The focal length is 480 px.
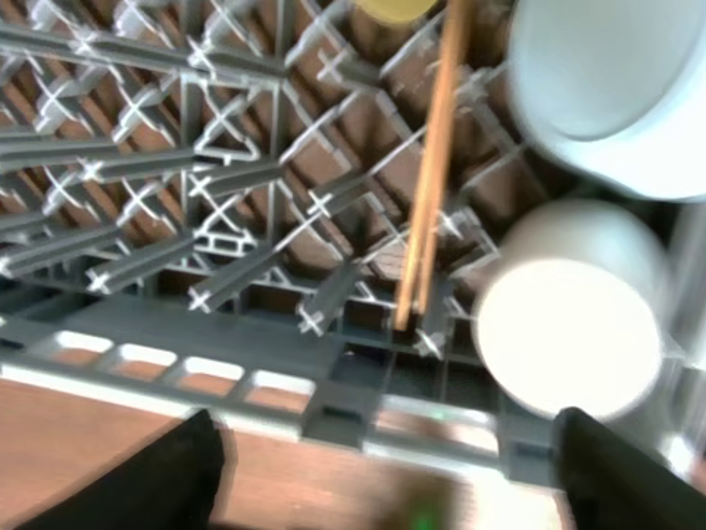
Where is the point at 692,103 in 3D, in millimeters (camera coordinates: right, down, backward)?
(101, -48, -135)

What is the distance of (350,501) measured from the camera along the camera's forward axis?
34.7cm

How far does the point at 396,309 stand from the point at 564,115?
145mm

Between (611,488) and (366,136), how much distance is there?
22.8cm

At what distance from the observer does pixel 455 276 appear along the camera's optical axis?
27.9 centimetres

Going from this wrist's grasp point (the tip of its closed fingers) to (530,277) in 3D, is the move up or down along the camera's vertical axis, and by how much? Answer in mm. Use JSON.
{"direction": "up", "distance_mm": 30}

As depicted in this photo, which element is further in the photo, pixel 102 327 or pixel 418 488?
pixel 418 488

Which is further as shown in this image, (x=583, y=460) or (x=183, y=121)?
(x=183, y=121)

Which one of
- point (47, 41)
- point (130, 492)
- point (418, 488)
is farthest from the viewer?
point (418, 488)

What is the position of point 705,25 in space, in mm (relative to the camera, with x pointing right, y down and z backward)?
(100, -68, -128)

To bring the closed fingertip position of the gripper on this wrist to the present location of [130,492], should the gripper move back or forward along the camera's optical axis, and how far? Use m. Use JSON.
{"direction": "back", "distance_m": 0.032}

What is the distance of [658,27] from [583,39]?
27mm

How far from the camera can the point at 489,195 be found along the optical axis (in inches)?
10.35

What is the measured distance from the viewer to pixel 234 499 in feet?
1.22

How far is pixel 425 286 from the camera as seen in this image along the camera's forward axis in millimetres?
262

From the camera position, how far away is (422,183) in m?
0.24

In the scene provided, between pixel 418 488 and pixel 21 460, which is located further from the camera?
pixel 21 460

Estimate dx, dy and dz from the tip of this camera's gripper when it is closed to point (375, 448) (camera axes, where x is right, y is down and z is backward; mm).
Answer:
(5, 50, -122)

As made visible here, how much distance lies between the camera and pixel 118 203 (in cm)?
32.1

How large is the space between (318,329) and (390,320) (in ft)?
0.29

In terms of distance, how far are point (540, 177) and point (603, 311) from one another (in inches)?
4.86

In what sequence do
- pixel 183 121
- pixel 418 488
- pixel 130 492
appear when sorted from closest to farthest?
pixel 130 492 < pixel 183 121 < pixel 418 488

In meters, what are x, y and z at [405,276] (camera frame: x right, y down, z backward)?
(0.029, 0.006, -0.257)

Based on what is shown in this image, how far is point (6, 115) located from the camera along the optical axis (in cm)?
31.5

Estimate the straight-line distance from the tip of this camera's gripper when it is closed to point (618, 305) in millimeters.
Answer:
97

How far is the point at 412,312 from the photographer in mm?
284

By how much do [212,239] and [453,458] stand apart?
189 millimetres
